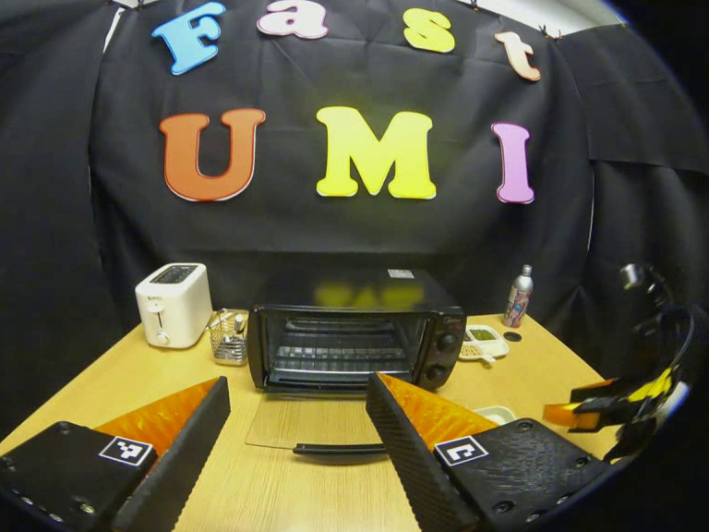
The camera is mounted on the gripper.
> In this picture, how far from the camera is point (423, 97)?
0.750m
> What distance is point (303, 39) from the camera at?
0.629m
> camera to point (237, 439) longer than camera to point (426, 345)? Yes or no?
no
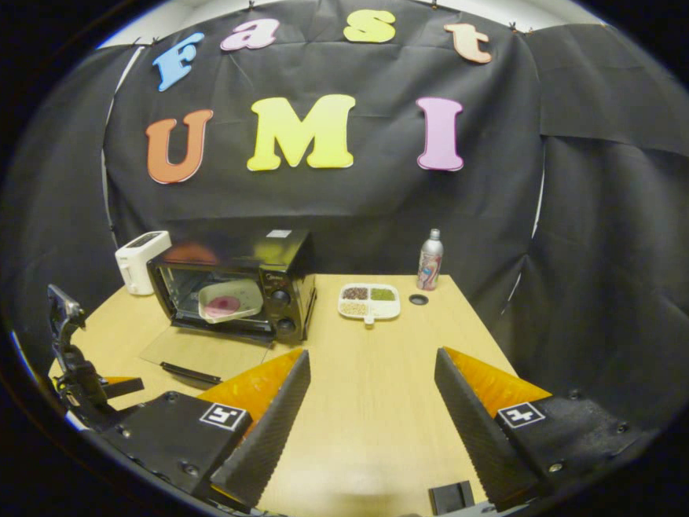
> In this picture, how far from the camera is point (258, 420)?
0.072m
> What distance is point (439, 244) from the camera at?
0.636m
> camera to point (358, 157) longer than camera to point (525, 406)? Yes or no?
yes
